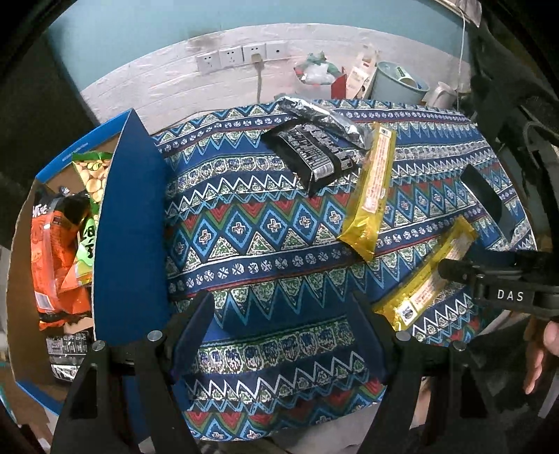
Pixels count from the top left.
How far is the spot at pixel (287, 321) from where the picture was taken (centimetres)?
18.0 cm.
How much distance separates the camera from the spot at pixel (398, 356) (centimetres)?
6.1 cm.
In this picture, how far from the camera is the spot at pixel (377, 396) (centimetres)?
13.8 cm.
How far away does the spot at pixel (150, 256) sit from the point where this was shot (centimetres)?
18.1 cm.
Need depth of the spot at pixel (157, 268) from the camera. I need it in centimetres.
19.0 cm.
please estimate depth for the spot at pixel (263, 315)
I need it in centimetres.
17.8 cm.
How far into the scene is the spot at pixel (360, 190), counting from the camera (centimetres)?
22.2 cm.
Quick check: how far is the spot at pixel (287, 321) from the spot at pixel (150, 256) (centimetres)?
14.3 cm.
